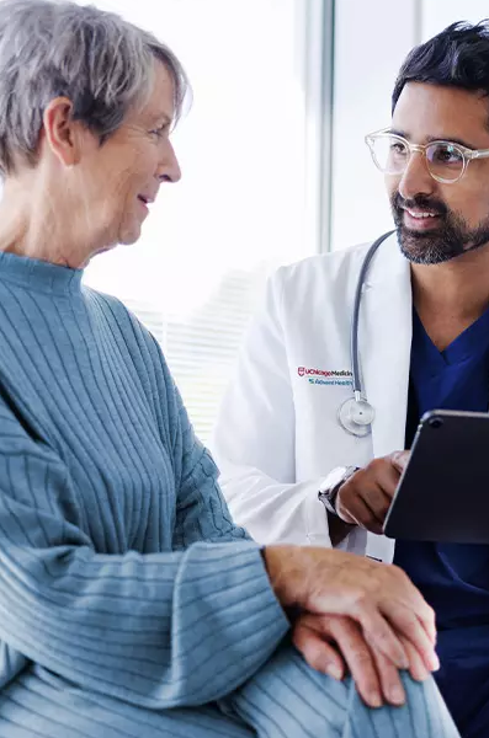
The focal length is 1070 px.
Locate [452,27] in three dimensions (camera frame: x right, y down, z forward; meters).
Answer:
(0.38, -0.63, 2.00)

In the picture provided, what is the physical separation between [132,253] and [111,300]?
3.43 feet

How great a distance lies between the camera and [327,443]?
1779 millimetres

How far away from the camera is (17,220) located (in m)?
1.21

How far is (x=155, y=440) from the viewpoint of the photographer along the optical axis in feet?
4.21

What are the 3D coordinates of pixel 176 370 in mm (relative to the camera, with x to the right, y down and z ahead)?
(-161, 4, 2550)

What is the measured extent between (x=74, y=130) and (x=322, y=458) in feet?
2.54

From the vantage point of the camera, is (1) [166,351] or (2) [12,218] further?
(1) [166,351]

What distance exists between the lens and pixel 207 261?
2619mm

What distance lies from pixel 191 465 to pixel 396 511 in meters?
0.27

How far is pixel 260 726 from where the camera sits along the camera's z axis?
3.21ft

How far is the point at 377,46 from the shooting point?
9.54ft

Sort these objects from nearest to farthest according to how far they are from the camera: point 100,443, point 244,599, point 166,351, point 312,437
point 244,599 < point 100,443 < point 312,437 < point 166,351

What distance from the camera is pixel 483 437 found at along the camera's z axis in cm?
119

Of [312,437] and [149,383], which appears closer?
[149,383]

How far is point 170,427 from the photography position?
1373mm

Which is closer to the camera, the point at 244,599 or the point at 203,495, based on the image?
the point at 244,599

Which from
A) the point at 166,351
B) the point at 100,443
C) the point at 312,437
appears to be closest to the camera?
the point at 100,443

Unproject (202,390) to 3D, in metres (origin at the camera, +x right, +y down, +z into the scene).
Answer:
(-0.10, 0.05, 2.61)

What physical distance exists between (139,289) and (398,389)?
85cm

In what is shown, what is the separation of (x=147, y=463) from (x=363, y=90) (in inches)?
77.4

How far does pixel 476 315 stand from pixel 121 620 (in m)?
1.10

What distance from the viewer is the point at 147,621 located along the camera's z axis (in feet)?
3.20
